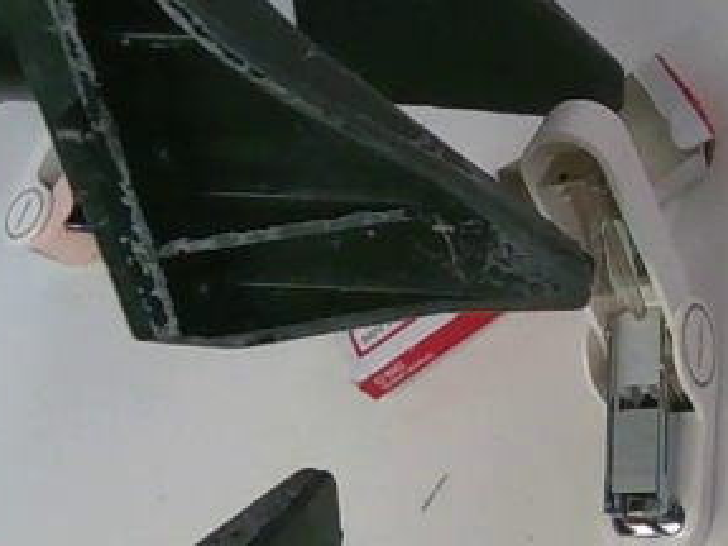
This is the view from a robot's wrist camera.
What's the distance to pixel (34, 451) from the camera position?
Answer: Around 43.5 centimetres
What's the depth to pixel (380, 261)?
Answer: Around 20.8 centimetres
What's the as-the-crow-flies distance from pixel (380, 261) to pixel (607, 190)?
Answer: Around 6.4 centimetres
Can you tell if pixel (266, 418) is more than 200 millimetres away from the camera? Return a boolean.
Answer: True
